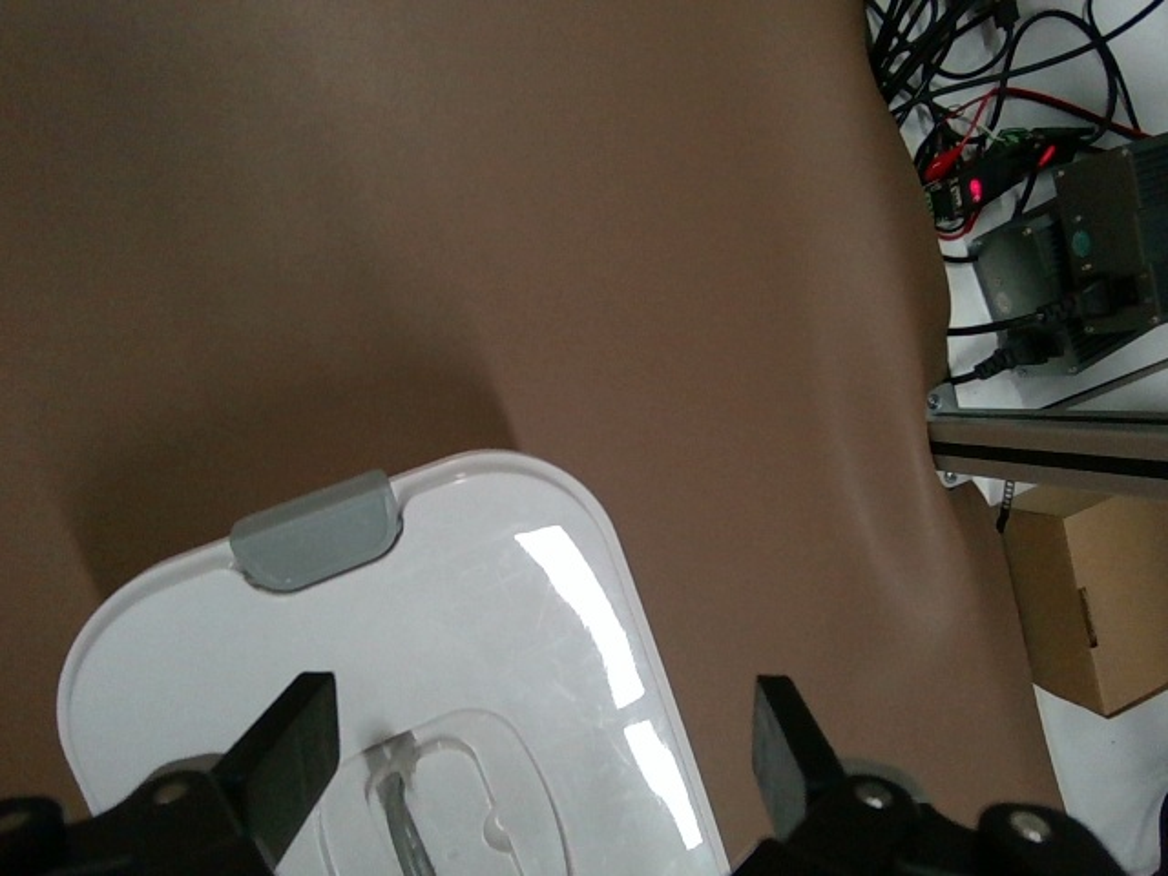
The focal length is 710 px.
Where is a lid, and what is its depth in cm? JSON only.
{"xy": [513, 738], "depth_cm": 31.8}
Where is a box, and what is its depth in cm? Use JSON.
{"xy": [1088, 552], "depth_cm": 53.4}
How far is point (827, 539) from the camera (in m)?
0.530
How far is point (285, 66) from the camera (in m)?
0.412
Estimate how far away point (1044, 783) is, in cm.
60.7
